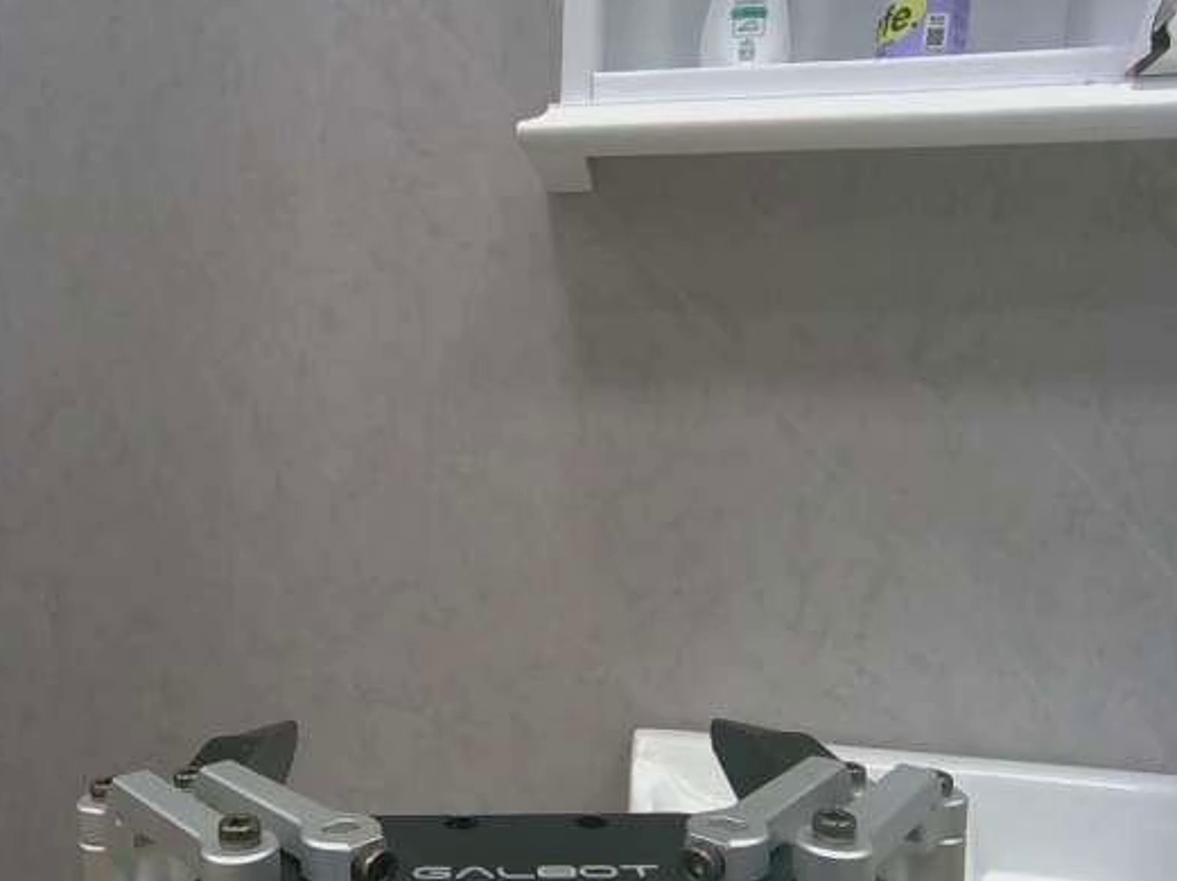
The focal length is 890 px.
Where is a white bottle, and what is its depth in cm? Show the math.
Pixel: (744, 35)
Edge pixels: (705, 22), (789, 22)
Span in the image = 789 − 705 = 84 px
Real span ≈ 4.4 cm
Distance from the camera = focal length × real span ÷ span in the image = 890 × 4.4 ÷ 84 = 46.6 cm
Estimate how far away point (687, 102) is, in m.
0.448
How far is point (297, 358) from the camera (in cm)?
62.9
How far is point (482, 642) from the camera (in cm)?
64.2
